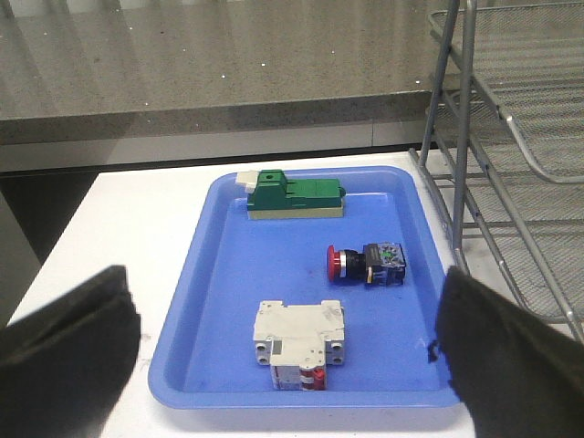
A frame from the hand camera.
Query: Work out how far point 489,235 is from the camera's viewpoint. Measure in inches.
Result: 15.9 inches
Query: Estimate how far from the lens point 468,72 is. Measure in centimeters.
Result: 39.8 centimeters
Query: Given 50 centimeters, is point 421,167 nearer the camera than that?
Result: no
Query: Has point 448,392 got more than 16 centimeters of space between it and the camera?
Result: yes
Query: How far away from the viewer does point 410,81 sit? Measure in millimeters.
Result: 639 millimeters
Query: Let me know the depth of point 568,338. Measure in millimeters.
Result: 71 millimeters
